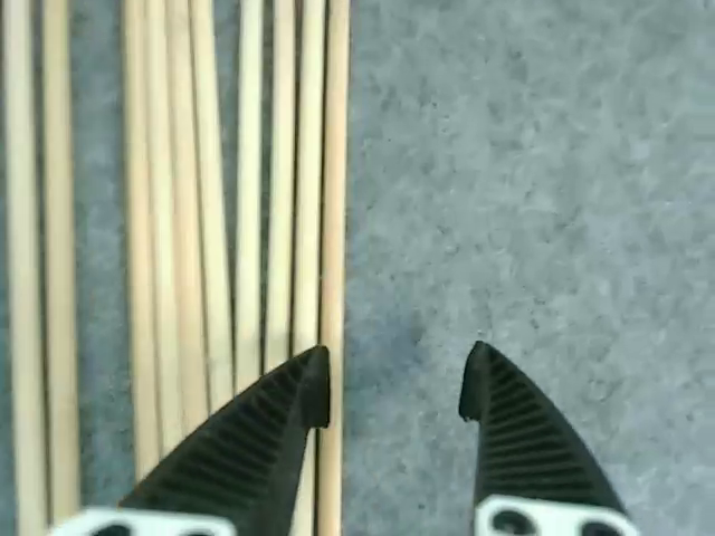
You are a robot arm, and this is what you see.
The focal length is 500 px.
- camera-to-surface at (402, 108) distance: 0.17 m.
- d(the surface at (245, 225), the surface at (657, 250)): 0.14 m.
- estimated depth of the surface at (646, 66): 0.18 m.
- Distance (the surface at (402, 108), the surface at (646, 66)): 0.09 m.
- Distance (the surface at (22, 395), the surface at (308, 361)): 0.08 m.
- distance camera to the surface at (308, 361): 0.12 m.
